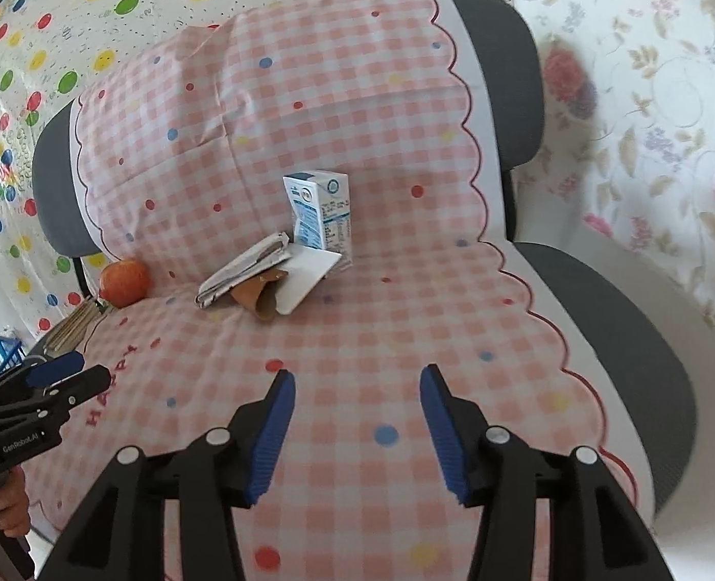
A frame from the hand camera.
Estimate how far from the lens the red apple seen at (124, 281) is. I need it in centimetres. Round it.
36cm
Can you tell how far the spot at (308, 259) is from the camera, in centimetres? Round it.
31cm
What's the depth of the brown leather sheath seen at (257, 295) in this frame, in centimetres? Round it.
28cm
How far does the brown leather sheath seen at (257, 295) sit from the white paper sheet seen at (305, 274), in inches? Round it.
2in
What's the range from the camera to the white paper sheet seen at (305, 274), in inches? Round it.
11in
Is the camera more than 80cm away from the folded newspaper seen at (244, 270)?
No
